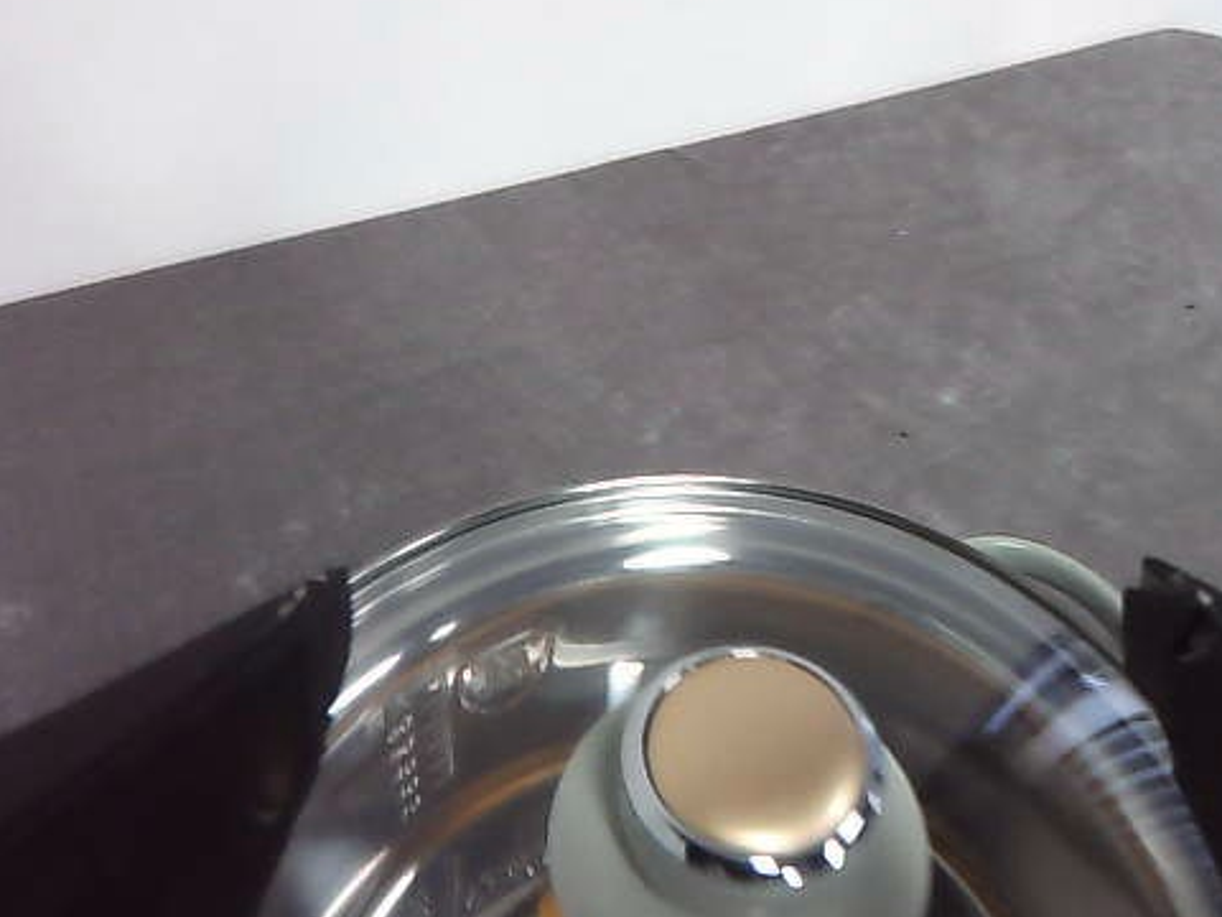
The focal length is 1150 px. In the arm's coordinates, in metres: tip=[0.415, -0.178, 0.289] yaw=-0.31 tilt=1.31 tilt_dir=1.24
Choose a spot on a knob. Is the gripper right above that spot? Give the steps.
Knob: pixel (765, 778)
Going straight down, the gripper lands: below the picture
Error right in the picture ~ 0.009 m
Error up in the picture ~ 0.028 m
Picture right, in the arm's axes = (cos(yaw), sin(yaw)) = (cos(-0.31), sin(-0.31)) = (0.952, -0.305)
Picture up, in the arm's axes = (-sin(yaw), cos(yaw)) = (0.305, 0.952)
Move = error right * picture right + error up * picture up = 0.009 * (0.952, -0.305) + 0.028 * (0.305, 0.952) = (0.017, 0.024) m
Goal = tip + move = (0.415, -0.178) + (0.017, 0.024) = (0.432, -0.154) m
Distance to move = sqrt(0.017**2 + 0.024**2) = 0.029 m
Lined up (within 0.02 m)? 0.029 >= 0.02, so no
